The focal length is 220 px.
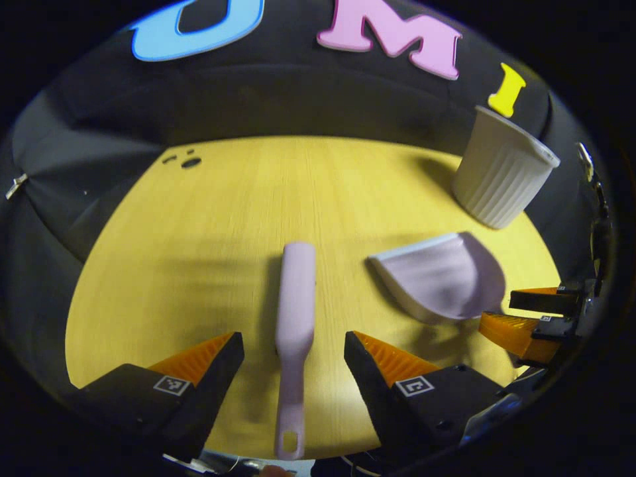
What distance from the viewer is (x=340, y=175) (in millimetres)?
368

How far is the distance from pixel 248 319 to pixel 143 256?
0.619 ft

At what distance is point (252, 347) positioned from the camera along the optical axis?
175 mm

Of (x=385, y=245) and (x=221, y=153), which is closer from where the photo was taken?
(x=385, y=245)

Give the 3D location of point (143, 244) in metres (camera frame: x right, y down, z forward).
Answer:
(-0.254, 0.009, 0.234)

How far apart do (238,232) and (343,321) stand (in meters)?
0.18

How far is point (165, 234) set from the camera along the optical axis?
25.0 cm

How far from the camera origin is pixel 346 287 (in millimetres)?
231

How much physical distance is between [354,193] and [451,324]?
0.27 metres

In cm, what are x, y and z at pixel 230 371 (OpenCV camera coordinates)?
(-5.0, 9.3, 9.7)

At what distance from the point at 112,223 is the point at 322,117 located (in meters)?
0.51

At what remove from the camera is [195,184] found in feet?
1.07

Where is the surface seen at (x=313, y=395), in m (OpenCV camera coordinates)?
(0.003, 0.170, 0.150)

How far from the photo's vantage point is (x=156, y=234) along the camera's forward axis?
248 mm

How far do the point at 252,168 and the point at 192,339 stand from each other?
33.4 centimetres

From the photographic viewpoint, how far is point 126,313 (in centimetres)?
16.7

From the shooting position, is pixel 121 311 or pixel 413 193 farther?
pixel 413 193

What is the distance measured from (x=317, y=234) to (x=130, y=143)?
55.7 cm

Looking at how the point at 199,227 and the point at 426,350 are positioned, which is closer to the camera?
the point at 426,350

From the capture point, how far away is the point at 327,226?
0.29 meters

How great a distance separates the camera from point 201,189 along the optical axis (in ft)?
1.04
